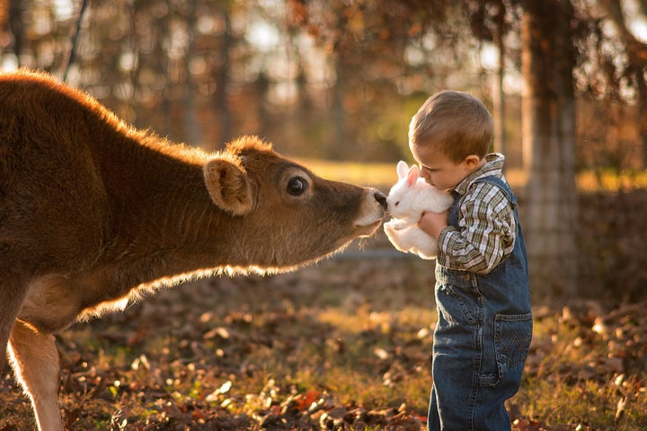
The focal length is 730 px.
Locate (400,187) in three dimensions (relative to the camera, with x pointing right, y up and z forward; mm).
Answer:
(425, 157, 4066)

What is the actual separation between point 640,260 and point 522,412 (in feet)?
13.9

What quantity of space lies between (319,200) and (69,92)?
5.54ft

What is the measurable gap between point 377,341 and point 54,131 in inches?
166

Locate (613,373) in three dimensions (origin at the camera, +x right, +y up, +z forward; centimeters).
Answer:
(234, -127, 593)

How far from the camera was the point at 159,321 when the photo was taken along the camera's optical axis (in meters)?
8.05

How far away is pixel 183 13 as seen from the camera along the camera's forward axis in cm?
2383

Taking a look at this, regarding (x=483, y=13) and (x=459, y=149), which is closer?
(x=459, y=149)

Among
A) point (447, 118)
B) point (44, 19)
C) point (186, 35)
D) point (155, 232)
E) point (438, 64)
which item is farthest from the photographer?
point (186, 35)

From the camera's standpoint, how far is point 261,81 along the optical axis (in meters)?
39.6

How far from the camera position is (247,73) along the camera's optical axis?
135 ft

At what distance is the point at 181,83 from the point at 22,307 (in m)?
23.6

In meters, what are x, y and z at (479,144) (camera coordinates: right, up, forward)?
(0.80, 0.37, 3.78)

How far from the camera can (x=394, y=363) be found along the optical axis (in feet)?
21.6

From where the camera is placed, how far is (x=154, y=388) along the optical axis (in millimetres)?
5637

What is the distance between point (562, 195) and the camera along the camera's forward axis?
906 centimetres

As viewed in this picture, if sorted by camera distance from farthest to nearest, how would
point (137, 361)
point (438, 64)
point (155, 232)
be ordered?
point (438, 64), point (137, 361), point (155, 232)

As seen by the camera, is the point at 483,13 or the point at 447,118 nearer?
the point at 447,118

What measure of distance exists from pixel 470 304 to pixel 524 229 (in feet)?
21.1

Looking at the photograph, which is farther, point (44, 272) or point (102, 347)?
point (102, 347)

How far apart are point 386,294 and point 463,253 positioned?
7.04 m

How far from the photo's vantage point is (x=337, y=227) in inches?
190

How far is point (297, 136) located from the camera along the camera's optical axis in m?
41.9
